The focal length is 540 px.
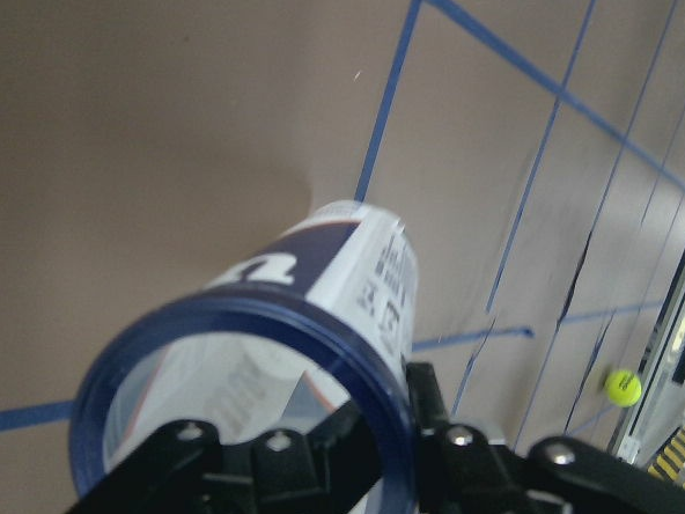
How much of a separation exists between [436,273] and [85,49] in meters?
0.311

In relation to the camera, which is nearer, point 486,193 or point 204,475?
point 204,475

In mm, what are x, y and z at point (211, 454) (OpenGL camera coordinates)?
(-25, -37, -103)

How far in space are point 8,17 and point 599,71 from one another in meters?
0.528

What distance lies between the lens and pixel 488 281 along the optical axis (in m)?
0.521

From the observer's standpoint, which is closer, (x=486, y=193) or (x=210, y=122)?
(x=210, y=122)

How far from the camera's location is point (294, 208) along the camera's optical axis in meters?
0.305

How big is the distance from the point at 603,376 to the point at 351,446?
42.35 inches

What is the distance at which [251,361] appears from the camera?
0.704 feet

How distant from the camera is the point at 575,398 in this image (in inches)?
37.06

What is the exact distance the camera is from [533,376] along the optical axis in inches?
28.55

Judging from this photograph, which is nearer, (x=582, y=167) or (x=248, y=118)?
(x=248, y=118)

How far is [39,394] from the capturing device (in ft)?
0.775

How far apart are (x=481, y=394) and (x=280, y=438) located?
0.541 m

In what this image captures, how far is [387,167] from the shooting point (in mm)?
350

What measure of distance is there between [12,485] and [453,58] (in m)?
0.342

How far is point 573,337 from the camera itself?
79.7 centimetres

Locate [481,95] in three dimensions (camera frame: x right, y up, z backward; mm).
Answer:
(104, 121, -401)

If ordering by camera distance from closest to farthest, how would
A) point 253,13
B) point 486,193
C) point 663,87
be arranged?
point 253,13 < point 486,193 < point 663,87

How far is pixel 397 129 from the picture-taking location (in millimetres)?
345

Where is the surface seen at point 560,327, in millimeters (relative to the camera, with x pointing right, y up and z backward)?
(301, -97, -737)

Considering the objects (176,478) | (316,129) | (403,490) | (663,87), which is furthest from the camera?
(663,87)

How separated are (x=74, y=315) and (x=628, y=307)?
1.005m
